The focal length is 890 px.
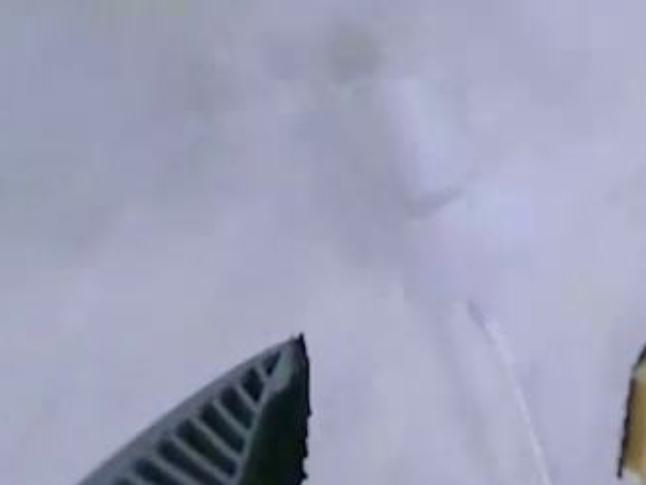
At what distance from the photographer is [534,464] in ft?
0.610

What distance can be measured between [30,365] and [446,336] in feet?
0.253

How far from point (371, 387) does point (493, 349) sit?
0.025m

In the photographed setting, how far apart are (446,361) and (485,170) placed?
0.039 m

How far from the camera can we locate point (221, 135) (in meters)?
0.159

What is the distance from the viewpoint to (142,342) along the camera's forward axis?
0.547 feet

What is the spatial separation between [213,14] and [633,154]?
0.085 m

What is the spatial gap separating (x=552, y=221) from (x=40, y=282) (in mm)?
96

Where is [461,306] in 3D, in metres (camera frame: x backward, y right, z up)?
(-0.174, 0.027, -0.013)

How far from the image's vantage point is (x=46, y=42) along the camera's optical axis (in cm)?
15.1

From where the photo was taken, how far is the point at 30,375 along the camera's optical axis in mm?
165

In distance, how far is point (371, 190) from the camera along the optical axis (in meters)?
0.166

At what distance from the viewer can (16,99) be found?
6.02 inches

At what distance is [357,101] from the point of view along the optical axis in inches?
6.34

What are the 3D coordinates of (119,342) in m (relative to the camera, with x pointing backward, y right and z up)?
(-0.166, -0.037, -0.018)

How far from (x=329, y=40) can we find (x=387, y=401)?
0.071 metres

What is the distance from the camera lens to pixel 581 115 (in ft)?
0.553

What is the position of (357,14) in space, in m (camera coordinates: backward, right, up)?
(-0.157, 0.006, 0.041)
